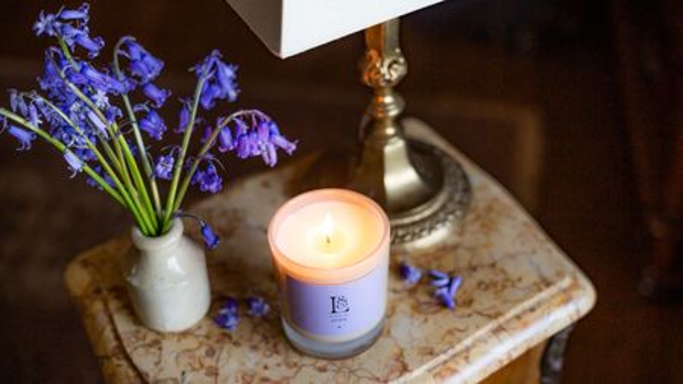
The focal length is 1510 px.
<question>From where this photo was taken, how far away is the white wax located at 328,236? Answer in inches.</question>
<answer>It's 40.6 in away.</answer>
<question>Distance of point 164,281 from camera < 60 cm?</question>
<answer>no</answer>
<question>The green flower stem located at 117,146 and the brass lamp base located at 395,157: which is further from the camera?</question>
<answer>The brass lamp base is the more distant one.</answer>
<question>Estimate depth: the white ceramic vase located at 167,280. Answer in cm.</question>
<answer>Its depth is about 103.2 cm.</answer>
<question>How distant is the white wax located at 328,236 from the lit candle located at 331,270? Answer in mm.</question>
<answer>47 mm</answer>
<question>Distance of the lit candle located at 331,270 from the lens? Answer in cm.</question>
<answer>Maybe 98.9 cm.</answer>
